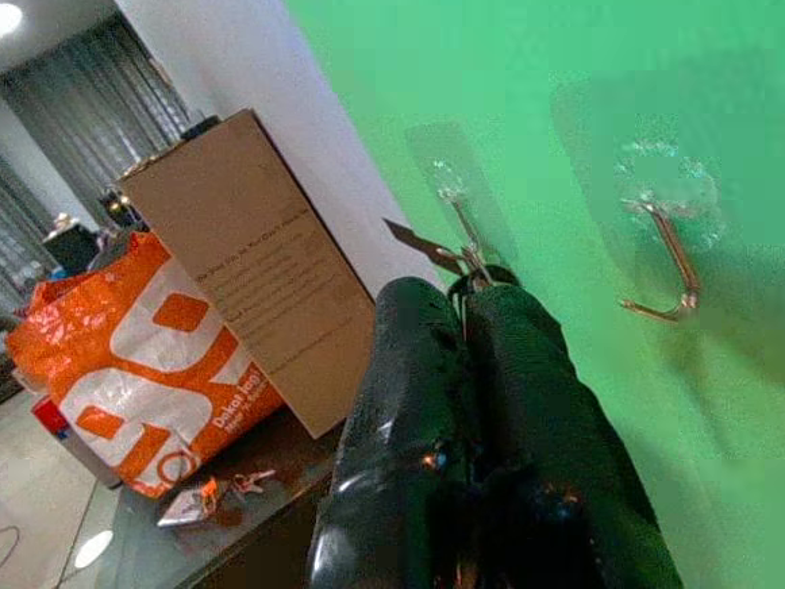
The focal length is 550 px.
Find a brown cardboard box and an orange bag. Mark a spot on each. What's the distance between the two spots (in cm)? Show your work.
Brown cardboard box: pixel (219, 197), depth ~ 62.6 cm
Orange bag: pixel (135, 358), depth ~ 74.3 cm
Offset across the image ~ 25.8 cm
Depth offset = 74.3 - 62.6 = 11.7 cm
Distance = sqrt(offset across the image**2 + depth offset**2) = sqrt(25.8**2 + 11.7**2) = 28.3 cm
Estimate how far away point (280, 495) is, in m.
0.665
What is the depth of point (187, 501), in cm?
75.4
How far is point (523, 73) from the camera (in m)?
0.124
